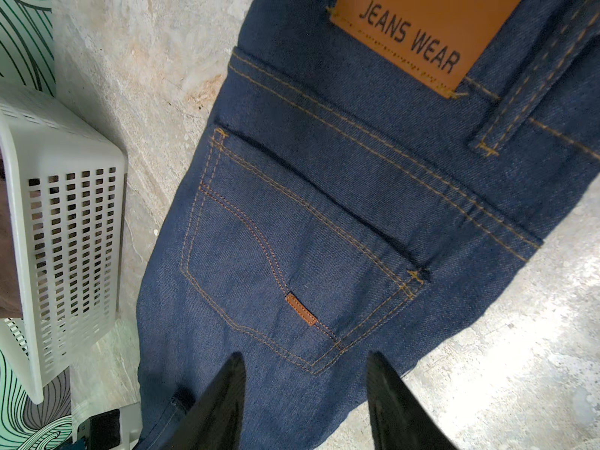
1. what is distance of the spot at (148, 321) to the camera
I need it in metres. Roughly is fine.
The spot at (148, 321) sits about 0.30 m away.
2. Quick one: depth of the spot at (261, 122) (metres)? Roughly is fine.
Roughly 0.17 m.
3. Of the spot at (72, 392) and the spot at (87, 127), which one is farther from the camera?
That would be the spot at (72, 392).
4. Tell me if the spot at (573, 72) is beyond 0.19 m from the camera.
Nope
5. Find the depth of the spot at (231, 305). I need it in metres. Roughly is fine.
Roughly 0.22 m.
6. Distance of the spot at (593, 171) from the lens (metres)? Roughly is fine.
I'd estimate 0.10 m.
